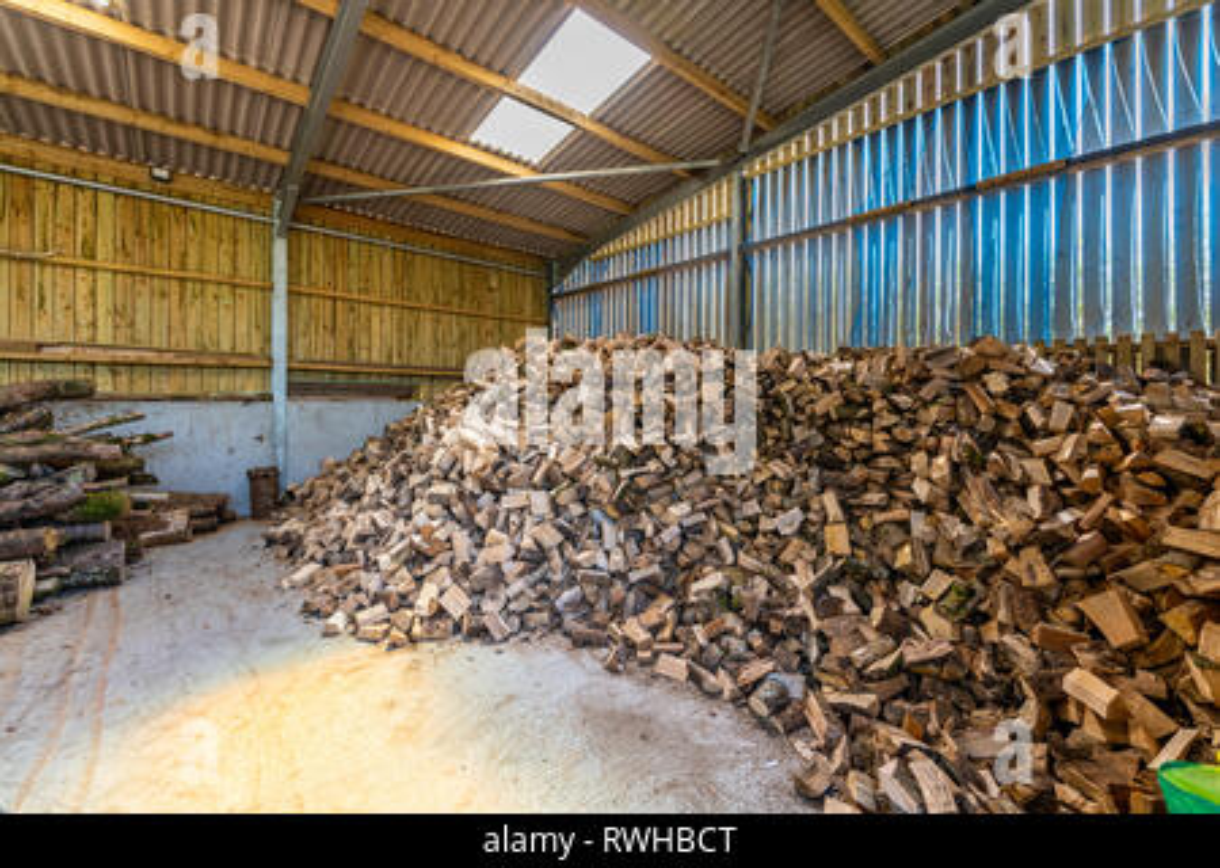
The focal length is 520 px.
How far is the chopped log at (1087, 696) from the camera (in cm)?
223.6
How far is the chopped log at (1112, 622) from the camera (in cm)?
241.8
